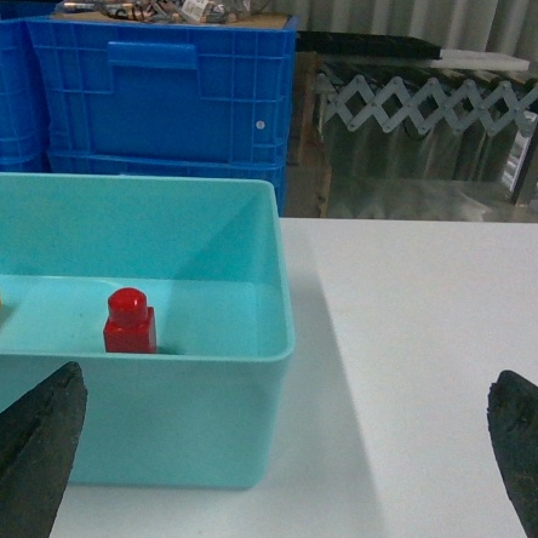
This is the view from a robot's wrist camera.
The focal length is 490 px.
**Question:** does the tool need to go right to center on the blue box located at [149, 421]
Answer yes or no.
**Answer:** No

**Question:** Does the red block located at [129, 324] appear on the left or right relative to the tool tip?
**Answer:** left

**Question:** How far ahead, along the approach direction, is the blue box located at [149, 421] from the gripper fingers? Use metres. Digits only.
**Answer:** 0.087

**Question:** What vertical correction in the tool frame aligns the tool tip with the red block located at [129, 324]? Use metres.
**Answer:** down 0.116

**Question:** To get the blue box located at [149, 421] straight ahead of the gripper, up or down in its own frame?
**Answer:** down

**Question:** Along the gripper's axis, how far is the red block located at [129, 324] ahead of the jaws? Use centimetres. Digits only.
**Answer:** 18.3

